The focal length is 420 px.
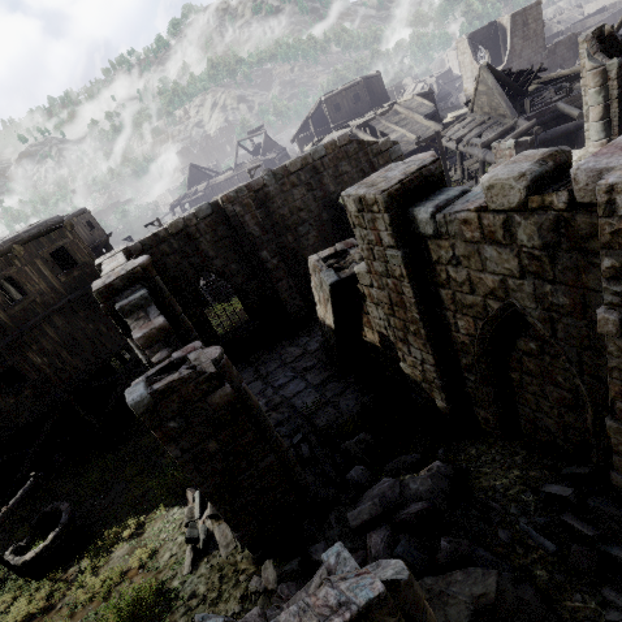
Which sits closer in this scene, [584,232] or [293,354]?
[584,232]

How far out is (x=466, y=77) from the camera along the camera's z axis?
51195mm

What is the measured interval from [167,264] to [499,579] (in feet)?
46.0

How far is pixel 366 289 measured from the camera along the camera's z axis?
32.8ft

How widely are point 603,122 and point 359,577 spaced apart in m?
20.7

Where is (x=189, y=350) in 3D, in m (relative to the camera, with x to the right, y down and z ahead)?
(-2.12, 0.71, 7.15)

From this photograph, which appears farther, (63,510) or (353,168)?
(353,168)

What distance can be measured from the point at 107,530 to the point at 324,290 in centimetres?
912

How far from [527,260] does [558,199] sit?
97 cm

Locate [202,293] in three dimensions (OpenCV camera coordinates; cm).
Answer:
(-820, -120, 3151)

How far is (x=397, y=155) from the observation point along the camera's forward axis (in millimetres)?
18904

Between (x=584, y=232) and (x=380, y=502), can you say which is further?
(x=380, y=502)

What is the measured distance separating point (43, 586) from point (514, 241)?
1321cm

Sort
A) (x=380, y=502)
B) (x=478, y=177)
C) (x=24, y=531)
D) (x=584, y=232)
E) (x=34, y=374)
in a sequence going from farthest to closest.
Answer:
(x=478, y=177)
(x=34, y=374)
(x=24, y=531)
(x=380, y=502)
(x=584, y=232)

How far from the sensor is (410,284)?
7632 mm

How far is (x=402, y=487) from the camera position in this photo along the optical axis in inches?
290

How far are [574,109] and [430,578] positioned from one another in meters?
27.6

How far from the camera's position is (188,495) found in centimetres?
1090

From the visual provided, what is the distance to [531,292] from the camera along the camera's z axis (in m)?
5.77

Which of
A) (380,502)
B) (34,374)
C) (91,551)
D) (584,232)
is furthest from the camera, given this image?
(34,374)

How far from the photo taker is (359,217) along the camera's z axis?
310 inches

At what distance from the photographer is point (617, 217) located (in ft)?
13.1

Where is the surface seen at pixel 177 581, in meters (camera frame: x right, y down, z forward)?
(-2.84, 5.77, 8.28)
